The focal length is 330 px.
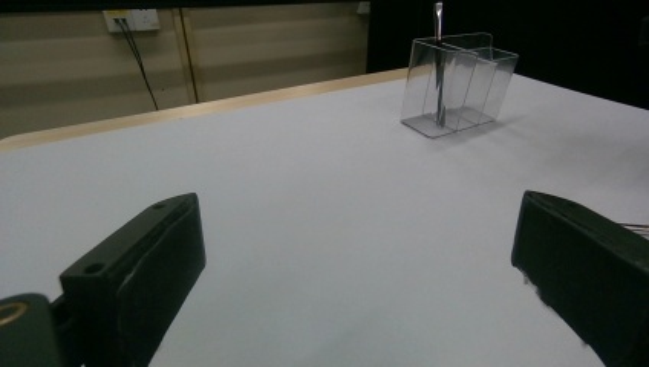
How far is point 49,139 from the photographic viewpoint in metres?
0.403

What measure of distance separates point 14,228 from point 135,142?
0.454 feet

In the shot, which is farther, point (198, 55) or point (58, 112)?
point (198, 55)

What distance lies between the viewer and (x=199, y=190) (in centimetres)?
29.0

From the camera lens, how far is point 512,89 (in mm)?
553

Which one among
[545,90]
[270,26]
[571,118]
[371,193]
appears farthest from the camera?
[270,26]

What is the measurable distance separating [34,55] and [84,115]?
235 millimetres

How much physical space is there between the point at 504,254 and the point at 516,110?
319 mm

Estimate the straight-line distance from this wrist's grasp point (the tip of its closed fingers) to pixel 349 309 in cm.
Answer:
10.9

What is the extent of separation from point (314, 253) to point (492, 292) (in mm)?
119

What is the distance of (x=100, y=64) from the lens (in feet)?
3.959

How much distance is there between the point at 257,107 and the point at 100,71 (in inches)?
43.81

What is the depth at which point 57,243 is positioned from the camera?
0.232 meters

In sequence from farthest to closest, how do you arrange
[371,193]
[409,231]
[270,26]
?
1. [270,26]
2. [371,193]
3. [409,231]

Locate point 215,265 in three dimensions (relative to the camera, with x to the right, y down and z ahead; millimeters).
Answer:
(-74, 54, 222)

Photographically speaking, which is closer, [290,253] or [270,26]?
[290,253]

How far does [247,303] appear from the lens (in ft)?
0.653

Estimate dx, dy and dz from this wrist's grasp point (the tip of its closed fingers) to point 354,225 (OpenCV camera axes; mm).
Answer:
(13, 25, 148)

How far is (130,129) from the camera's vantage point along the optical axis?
1.250 ft

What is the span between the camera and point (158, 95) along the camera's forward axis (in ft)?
4.537

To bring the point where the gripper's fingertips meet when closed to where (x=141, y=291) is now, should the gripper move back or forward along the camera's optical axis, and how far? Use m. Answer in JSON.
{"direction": "back", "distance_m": 0.052}

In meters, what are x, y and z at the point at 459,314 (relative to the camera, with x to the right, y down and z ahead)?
(0.081, 0.079, 0.199)

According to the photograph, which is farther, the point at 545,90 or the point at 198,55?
the point at 198,55

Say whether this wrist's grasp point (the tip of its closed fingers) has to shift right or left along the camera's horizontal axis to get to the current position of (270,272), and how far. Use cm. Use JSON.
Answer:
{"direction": "left", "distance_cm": 4.6}

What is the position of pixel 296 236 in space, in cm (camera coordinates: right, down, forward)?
(-2.2, 3.9, 24.9)

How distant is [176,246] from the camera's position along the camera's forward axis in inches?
2.92

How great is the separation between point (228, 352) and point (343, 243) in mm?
105
